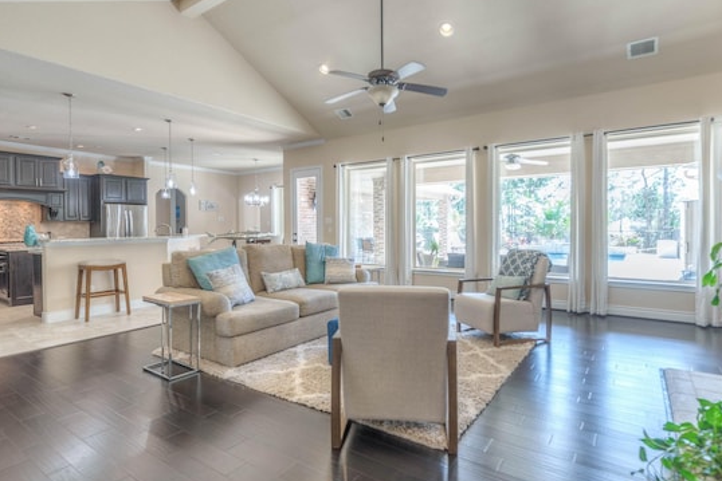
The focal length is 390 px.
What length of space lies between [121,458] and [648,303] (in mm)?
5860

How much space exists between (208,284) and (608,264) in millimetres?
5131

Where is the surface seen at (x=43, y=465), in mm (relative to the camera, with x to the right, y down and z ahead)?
(-1688, 1202, 2219)

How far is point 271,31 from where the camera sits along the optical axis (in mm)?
5401

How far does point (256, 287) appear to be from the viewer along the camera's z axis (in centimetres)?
467

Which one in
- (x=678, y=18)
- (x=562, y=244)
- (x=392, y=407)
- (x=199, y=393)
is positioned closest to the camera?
(x=392, y=407)

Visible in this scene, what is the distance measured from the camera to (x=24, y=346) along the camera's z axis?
14.2ft

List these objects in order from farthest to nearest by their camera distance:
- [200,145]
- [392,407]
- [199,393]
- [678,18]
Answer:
[200,145] → [678,18] → [199,393] → [392,407]

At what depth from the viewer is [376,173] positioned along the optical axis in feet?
25.2

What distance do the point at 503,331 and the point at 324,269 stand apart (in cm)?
237

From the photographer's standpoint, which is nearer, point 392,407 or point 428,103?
point 392,407

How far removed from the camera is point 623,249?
5.18 meters

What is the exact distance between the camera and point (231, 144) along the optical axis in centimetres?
822

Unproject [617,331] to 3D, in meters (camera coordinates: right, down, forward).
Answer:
(3.04, 1.07, 4.42)

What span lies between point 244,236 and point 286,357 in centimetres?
578

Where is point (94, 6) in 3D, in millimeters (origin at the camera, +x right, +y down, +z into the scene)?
(-2809, -2496, 4205)

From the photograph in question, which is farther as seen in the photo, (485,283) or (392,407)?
(485,283)

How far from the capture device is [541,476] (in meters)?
1.97

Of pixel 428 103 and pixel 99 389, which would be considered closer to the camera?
pixel 99 389

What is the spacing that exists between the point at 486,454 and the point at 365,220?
5.98 metres

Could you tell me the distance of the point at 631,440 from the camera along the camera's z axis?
7.34ft

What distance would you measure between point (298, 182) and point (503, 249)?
459 centimetres

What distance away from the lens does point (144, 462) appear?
7.23 feet
